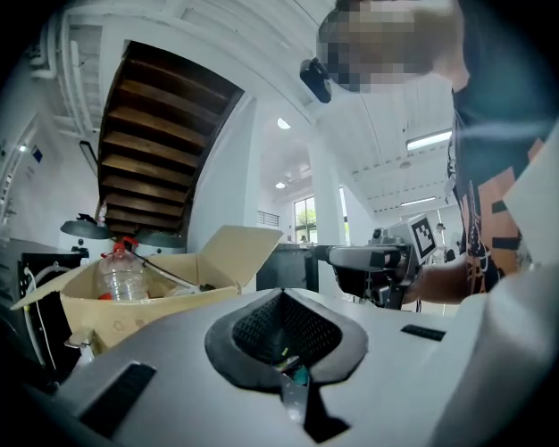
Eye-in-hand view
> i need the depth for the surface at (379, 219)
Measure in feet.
17.7 feet
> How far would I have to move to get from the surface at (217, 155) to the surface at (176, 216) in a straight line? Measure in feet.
3.6 feet
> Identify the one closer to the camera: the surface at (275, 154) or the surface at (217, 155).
The surface at (217, 155)
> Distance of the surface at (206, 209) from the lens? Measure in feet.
4.5 feet
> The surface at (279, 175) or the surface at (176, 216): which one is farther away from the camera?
The surface at (279, 175)
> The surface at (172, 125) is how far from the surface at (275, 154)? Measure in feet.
12.7 feet
